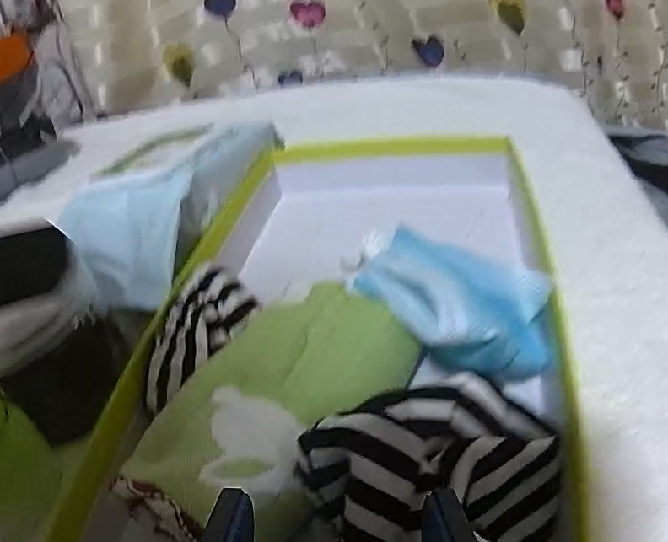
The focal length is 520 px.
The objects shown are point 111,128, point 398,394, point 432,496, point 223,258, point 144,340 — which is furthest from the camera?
point 111,128

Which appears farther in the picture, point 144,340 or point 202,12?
point 202,12

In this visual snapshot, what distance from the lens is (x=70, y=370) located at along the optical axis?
0.621 ft

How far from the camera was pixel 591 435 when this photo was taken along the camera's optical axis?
0.160m

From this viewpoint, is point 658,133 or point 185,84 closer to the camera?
point 658,133

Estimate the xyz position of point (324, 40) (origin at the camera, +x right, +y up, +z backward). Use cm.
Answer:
(-1.4, 34.2, -71.4)

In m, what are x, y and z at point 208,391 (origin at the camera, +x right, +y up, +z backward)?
(-0.039, -0.037, -0.155)

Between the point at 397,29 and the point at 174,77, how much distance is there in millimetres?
328

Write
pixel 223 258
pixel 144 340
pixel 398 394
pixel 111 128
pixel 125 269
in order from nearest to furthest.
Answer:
1. pixel 398 394
2. pixel 144 340
3. pixel 125 269
4. pixel 223 258
5. pixel 111 128

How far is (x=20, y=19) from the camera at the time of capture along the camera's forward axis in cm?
76.6

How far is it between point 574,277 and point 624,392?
0.239 ft

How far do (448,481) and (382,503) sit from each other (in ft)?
0.058

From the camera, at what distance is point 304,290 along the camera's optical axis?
194 mm

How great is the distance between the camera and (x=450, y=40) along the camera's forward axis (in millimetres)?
657

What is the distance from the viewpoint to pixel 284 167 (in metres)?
0.328

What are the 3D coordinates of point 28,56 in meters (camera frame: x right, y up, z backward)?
(-0.568, 0.439, -0.810)

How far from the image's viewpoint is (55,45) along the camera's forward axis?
81.6 cm

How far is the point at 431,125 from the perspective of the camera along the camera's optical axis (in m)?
0.414

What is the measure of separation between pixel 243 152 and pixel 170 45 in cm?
51.9

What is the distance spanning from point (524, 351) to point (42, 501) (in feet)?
0.633

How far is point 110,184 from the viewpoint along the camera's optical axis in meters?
0.248

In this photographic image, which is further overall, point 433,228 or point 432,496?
point 433,228

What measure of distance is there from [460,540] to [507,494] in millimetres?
43
